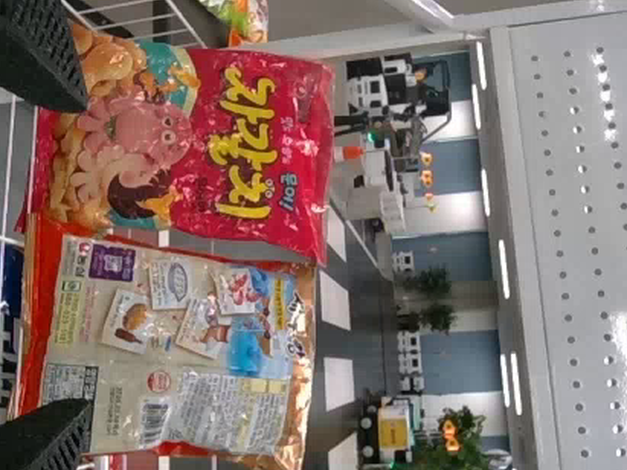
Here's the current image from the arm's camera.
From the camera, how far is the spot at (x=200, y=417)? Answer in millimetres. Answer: 425 millimetres
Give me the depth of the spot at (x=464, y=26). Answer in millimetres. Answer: 500 millimetres
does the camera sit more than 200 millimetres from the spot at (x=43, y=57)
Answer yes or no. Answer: no
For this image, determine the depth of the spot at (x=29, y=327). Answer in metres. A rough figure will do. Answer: 0.40 metres
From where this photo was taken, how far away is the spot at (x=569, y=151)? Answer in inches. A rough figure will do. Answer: 18 inches
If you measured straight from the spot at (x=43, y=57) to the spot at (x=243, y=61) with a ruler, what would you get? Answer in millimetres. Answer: 390 millimetres
